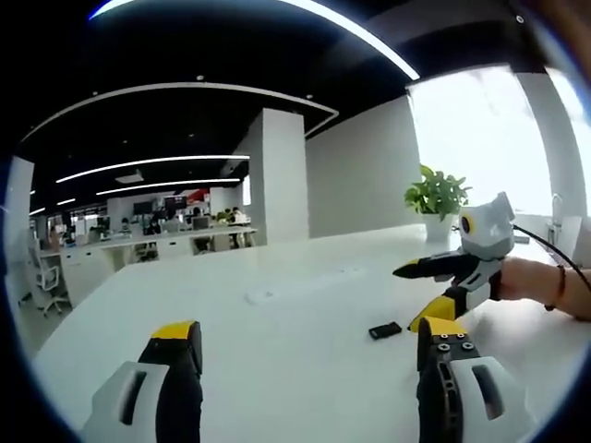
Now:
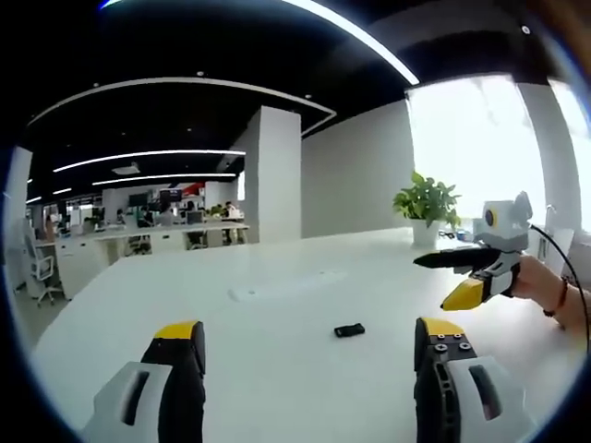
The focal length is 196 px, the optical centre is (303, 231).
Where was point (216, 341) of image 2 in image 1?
[227, 352]
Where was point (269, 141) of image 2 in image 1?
[272, 144]
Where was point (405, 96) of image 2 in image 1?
[407, 92]
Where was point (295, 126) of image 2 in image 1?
[298, 128]
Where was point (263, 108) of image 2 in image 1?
[265, 110]
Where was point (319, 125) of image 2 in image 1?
[321, 125]
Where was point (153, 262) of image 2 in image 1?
[159, 268]
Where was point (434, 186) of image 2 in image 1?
[445, 179]
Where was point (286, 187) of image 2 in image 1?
[292, 189]
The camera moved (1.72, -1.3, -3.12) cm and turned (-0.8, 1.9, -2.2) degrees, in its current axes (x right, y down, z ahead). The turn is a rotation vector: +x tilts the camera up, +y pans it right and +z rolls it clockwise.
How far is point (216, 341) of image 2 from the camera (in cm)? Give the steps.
Same point in image 1: (227, 352)
Lens distortion: too large to triangulate
Estimated depth ≈ 20.8 cm
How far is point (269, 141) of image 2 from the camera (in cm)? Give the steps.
Same point in image 1: (272, 144)
Lens distortion: too large to triangulate
Estimated depth ≈ 267.9 cm
